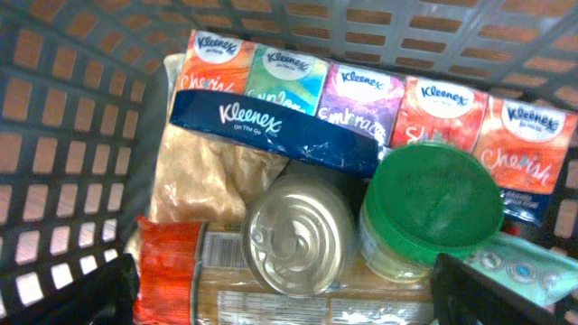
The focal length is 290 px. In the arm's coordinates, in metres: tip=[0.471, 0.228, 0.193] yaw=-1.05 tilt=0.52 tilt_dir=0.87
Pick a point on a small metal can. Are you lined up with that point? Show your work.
Small metal can: at (298, 225)
Spot straight below the gripper: (314, 225)
Error right in the image ≈ -0.010 m
Error up in the image ≈ 0.000 m
Image right, in the arm's axes = (cos(yaw), sin(yaw)) = (cos(-1.05), sin(-1.05)) = (0.498, -0.867)
Image up, in the arm's axes = (-sin(yaw), cos(yaw)) = (0.867, 0.498)
Move = error right · image right + error up · image up = -0.010 · (0.498, -0.867) + 0.000 · (0.867, 0.498) = (-0.005, 0.009) m
Target = tip + move = (0.471, 0.228) + (-0.005, 0.009) = (0.466, 0.237) m
Distance to move = √((-0.005)² + 0.009²) = 0.010 m
Lined up (within 0.02 m)? 0.010 < 0.02, so yes
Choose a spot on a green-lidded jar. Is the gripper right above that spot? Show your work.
Green-lidded jar: at (432, 213)
Spot straight below the gripper: (314, 225)
Error right in the image ≈ 0.062 m
Error up in the image ≈ 0.012 m
Image right, in the arm's axes = (cos(yaw), sin(yaw)) = (cos(-1.05), sin(-1.05)) = (0.498, -0.867)
Image up, in the arm's axes = (-sin(yaw), cos(yaw)) = (0.867, 0.498)
Move = error right · image right + error up · image up = 0.062 · (0.498, -0.867) + 0.012 · (0.867, 0.498) = (0.041, -0.048) m
Target = tip + move = (0.471, 0.228) + (0.041, -0.048) = (0.512, 0.180) m
Distance to move = √(0.041² + (-0.048)²) = 0.063 m
Lined up (within 0.02 m)? 0.063 ≥ 0.02, so no
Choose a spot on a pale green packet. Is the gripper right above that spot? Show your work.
Pale green packet: at (528, 269)
Spot straight below the gripper: (314, 225)
Error right in the image ≈ 0.129 m
Error up in the image ≈ -0.026 m
Image right, in the arm's axes = (cos(yaw), sin(yaw)) = (cos(-1.05), sin(-1.05)) = (0.498, -0.867)
Image up, in the arm's axes = (-sin(yaw), cos(yaw)) = (0.867, 0.498)
Move = error right · image right + error up · image up = 0.129 · (0.498, -0.867) + (-0.026) · (0.867, 0.498) = (0.042, -0.125) m
Target = tip + move = (0.471, 0.228) + (0.042, -0.125) = (0.513, 0.103) m
Distance to move = √(0.042² + (-0.125)²) = 0.132 m
Lined up (within 0.02 m)? 0.132 ≥ 0.02, so no
